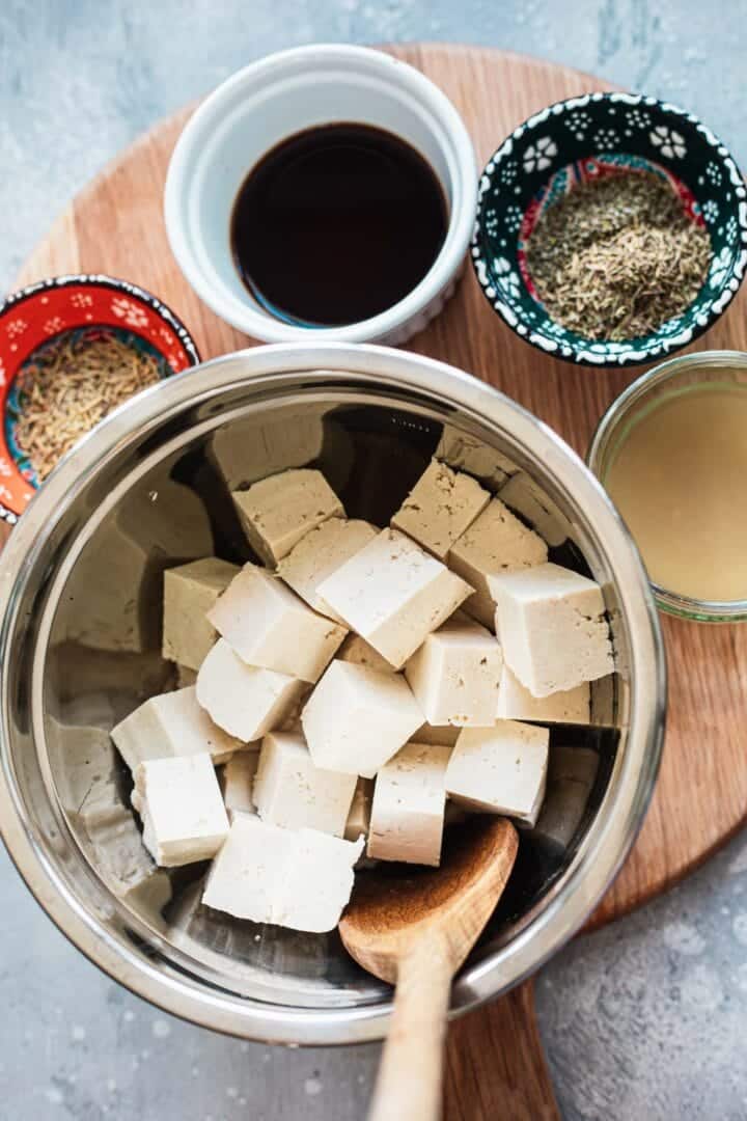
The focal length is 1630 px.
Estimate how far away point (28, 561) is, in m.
0.44
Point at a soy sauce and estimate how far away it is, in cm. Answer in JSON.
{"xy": [336, 224], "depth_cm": 52.8}
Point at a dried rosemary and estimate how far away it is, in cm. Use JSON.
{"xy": [618, 256], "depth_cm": 50.0}
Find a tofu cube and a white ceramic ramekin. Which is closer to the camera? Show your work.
Tofu cube: pixel (282, 876), depth ~ 45.6 cm
White ceramic ramekin: pixel (283, 115), depth ~ 50.9 cm
Compare the depths: 45.6 < 50.9
Closer to the camera: tofu cube
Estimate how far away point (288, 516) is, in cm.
47.3
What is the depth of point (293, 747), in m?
0.47
